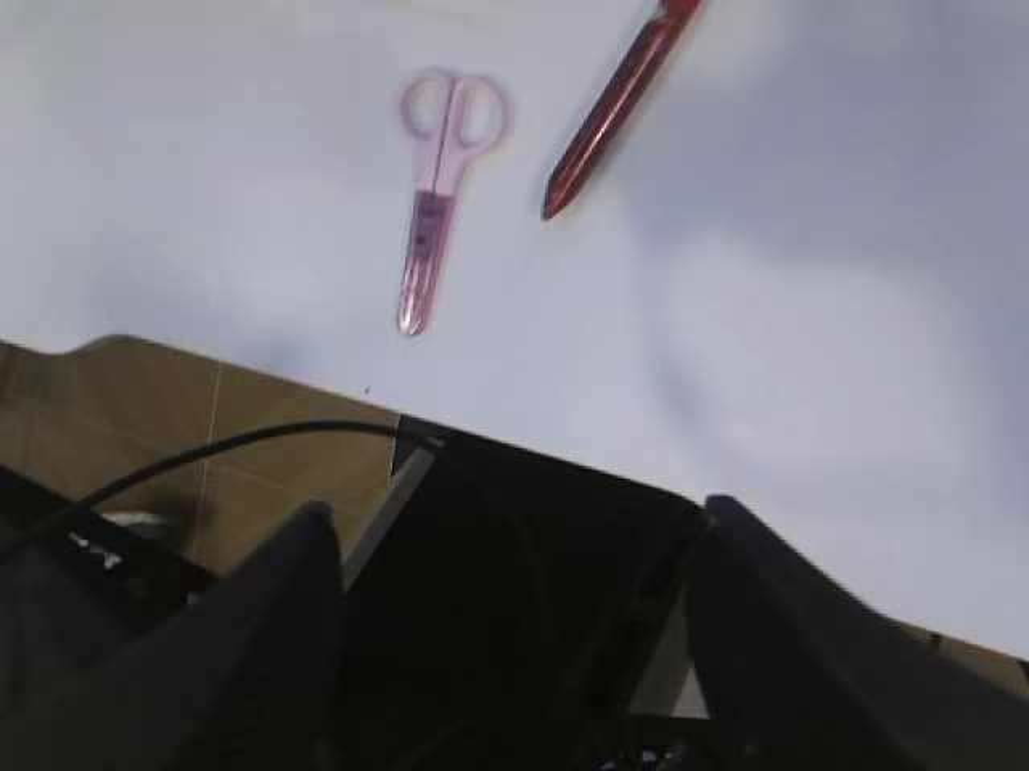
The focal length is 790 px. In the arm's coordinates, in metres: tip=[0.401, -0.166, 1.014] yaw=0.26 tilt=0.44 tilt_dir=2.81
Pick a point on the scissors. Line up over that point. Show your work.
Scissors: at (438, 193)
Where the gripper would land: (696, 323)
Gap right in the image: about -0.117 m
Gap up in the image: about 0.053 m
Image right, in the arm's axes = (cos(yaw), sin(yaw)) = (cos(0.26), sin(0.26)) = (0.966, 0.257)
Image up, in the arm's axes = (-sin(yaw), cos(yaw)) = (-0.257, 0.966)
Move = gap right * image right + gap up * image up = -0.117 * (0.966, 0.257) + 0.053 * (-0.257, 0.966) = (-0.127, 0.021) m
New position = tip + move = (0.401, -0.166) + (-0.127, 0.021) = (0.274, -0.145) m
Distance to move = sqrt((-0.127)^2 + 0.021^2) = 0.129 m
Lined up before moving (within 0.02 m)? 0.129 >= 0.02, so no
